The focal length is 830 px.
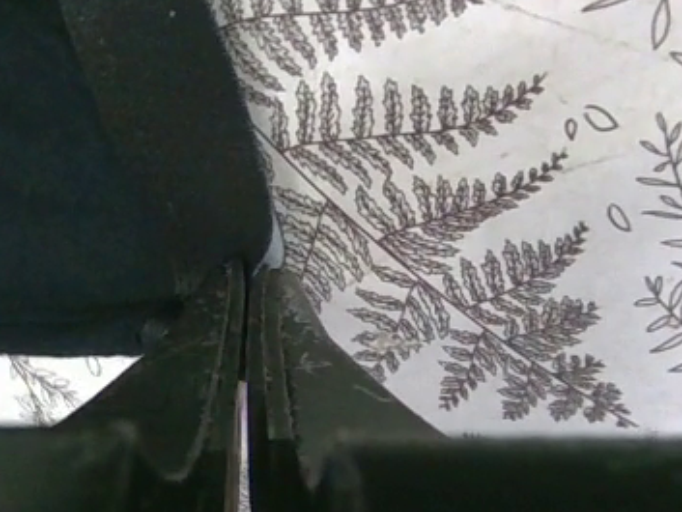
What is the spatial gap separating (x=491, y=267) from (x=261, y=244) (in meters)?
0.041

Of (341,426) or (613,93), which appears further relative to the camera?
(613,93)

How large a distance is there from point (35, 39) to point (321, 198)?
59mm

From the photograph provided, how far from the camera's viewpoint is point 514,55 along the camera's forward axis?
123mm

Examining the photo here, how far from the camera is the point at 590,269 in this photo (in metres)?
0.138

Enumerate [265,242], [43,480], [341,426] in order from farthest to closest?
[265,242]
[341,426]
[43,480]

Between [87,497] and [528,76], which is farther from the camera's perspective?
[528,76]

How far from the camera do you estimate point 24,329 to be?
0.188 m

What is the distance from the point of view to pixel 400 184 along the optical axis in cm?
14.0

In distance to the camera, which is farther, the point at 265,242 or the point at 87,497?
the point at 265,242

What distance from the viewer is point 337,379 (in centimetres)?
9.3

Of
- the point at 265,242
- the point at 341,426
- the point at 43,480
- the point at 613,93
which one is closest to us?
the point at 43,480

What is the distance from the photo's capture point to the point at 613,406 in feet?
0.497

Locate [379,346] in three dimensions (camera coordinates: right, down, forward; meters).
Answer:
(0.007, 0.017, 0.161)

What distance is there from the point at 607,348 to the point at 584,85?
4.7cm

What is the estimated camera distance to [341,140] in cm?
14.0

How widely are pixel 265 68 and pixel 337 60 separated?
1.3 centimetres

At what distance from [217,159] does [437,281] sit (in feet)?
0.145

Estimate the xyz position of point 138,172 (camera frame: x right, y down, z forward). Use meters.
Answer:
(-0.038, -0.016, 0.153)

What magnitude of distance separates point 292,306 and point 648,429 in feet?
0.234

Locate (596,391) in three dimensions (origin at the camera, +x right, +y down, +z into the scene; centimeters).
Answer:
(4.4, 2.3, 15.1)

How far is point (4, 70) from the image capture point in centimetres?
15.0

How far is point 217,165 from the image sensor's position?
145mm
